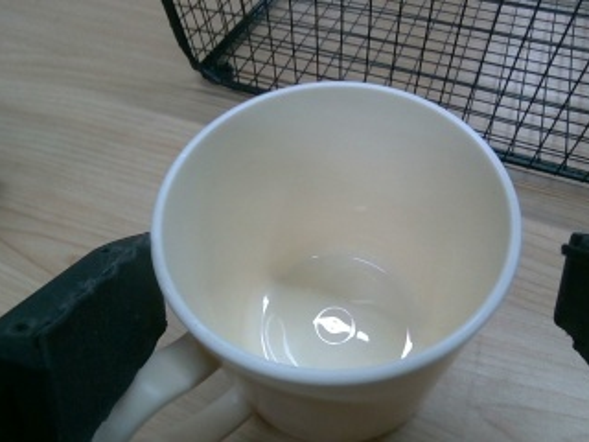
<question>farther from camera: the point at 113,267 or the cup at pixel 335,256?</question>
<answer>The cup at pixel 335,256</answer>
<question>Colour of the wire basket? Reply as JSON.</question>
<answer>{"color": "black"}</answer>
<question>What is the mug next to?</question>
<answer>The mug is on the table next to a wire mesh basket.</answer>
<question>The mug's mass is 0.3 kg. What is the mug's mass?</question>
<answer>0.3 kg</answer>
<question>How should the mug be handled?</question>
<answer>Grip it gently and keep it upright, in case there is liquid inside.</answer>
